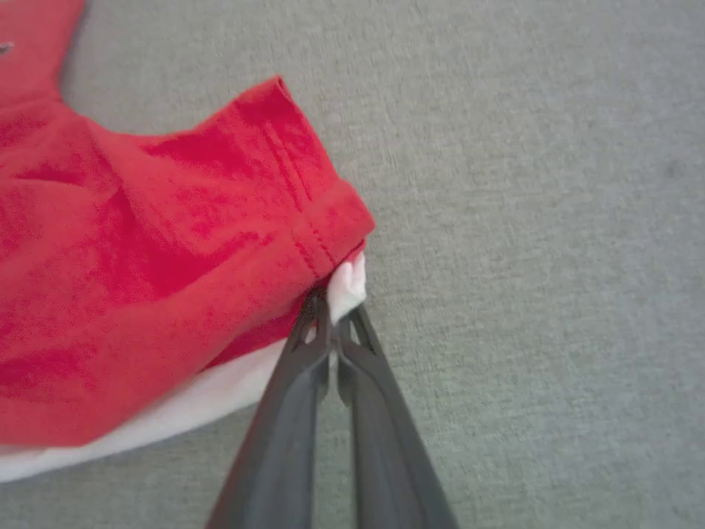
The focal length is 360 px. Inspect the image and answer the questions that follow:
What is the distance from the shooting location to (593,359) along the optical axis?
0.399ft

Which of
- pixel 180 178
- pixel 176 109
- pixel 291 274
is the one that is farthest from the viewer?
pixel 176 109

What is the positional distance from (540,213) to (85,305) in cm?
16.3

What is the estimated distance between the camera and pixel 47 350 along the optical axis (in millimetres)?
112

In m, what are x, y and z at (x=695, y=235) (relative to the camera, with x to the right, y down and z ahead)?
(0.119, -0.010, 0.133)

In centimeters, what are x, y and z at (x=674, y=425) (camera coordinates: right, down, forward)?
(9.9, 4.9, 11.7)

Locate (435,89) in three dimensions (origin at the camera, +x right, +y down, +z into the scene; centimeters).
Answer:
(3.3, -7.0, 14.9)

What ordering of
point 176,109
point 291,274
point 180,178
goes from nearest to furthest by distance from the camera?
1. point 291,274
2. point 180,178
3. point 176,109

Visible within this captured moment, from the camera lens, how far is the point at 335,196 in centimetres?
11.3

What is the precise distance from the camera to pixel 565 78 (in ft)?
0.49

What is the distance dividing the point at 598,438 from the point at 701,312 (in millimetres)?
56

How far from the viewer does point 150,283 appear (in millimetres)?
123

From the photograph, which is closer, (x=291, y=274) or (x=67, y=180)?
(x=291, y=274)

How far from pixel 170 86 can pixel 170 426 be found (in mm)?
141

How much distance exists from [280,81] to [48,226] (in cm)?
10.1

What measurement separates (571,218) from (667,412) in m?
0.07

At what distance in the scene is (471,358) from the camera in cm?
12.1

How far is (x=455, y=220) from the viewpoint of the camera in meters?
0.13

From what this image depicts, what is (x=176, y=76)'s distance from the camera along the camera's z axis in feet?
0.51

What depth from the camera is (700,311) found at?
12.6cm

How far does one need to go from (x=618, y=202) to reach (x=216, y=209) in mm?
143

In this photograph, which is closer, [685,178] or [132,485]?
[132,485]

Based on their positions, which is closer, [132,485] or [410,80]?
[132,485]
